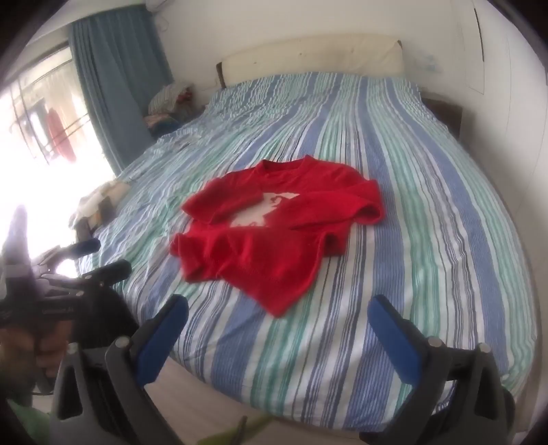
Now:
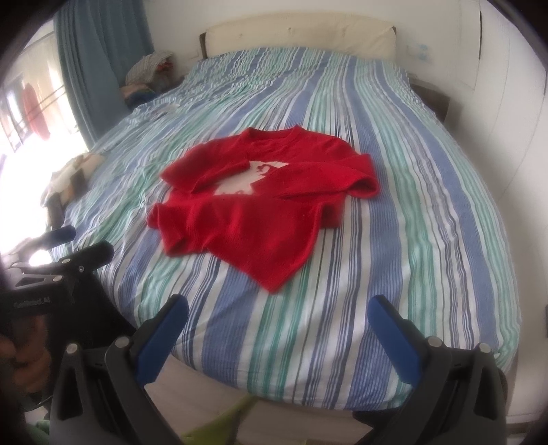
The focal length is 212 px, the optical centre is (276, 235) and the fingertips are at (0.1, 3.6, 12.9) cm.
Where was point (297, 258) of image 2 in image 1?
[301, 285]
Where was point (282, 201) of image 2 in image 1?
[289, 232]
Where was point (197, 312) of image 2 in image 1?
[209, 331]
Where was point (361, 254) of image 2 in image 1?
[363, 280]
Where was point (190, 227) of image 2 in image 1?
[206, 256]
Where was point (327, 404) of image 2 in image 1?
[325, 422]
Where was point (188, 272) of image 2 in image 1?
[204, 296]
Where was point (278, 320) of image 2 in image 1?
[281, 341]
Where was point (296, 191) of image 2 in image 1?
[304, 221]
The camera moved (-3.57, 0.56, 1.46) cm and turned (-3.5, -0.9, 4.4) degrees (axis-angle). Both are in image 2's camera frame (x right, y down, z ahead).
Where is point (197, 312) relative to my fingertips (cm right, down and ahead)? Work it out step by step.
Same point in image 1: (209, 331)
Lens distortion: too large to triangulate
Depth ~ 26.2 cm
Right of the camera ~ -10.8 cm
Down from the camera ~ 10.6 cm
From the fingertips = (right, down, depth) - fingertips = (-10.8, 10.6, 26.2) - (0.1, 3.6, 12.9) = (-10.9, 7.0, 13.3) cm
Is that point where the fingertips would close? no
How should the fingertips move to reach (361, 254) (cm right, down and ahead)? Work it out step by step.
Same point in image 1: (363, 280)
Lens distortion: too large to triangulate
Depth ~ 29.1 cm
Right of the camera ~ 12.4 cm
Down from the camera ~ 2.8 cm
From the fingertips = (right, down, depth) - fingertips = (12.4, 2.8, 29.1) - (0.1, 3.6, 12.9) = (12.3, -0.8, 16.2) cm
Is that point where the fingertips would close? no
